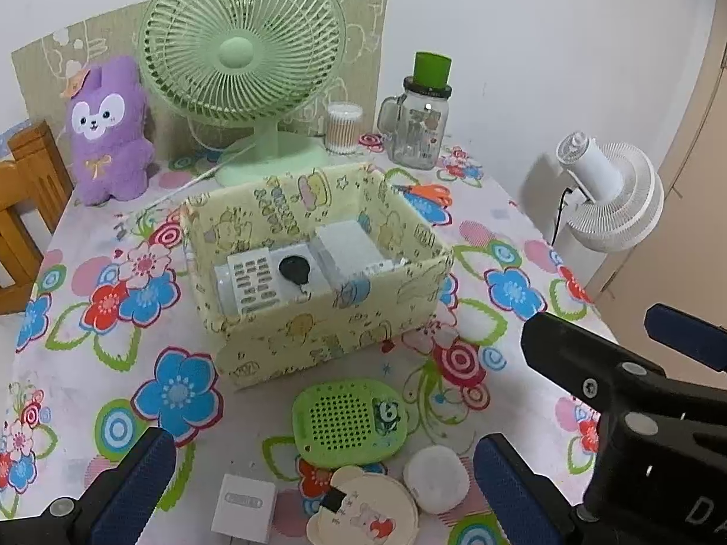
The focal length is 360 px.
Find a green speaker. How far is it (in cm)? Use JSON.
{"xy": [348, 423], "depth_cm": 28.5}
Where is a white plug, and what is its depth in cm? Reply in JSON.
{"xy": [244, 514], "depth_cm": 22.2}
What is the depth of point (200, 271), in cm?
26.0
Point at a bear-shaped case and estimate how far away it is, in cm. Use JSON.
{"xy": [365, 520], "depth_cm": 23.6}
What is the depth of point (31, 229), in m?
0.531
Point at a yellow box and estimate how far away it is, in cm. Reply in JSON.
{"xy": [318, 293], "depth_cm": 23.8}
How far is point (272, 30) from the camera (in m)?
0.251
